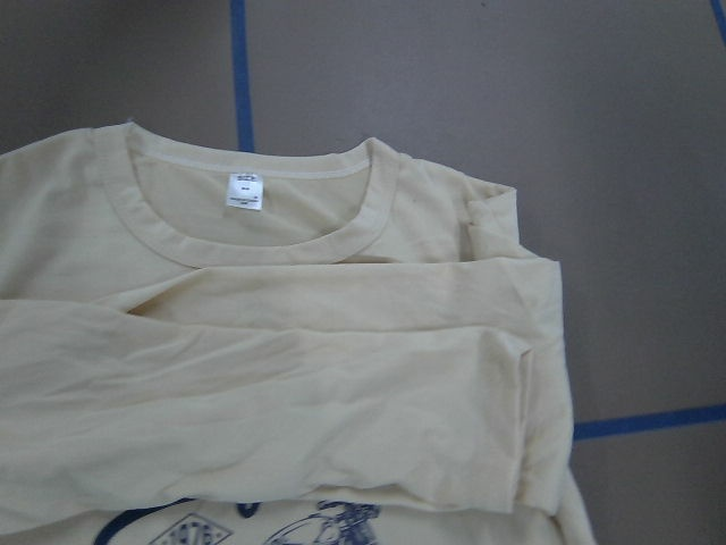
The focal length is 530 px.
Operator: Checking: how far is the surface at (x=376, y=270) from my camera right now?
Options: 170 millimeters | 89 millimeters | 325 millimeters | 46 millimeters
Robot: 325 millimeters
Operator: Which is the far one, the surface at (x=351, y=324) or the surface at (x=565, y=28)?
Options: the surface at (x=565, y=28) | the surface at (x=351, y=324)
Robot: the surface at (x=565, y=28)
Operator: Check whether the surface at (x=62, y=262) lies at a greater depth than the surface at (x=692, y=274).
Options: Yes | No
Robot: No
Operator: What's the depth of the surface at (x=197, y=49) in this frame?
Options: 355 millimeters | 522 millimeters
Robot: 355 millimeters
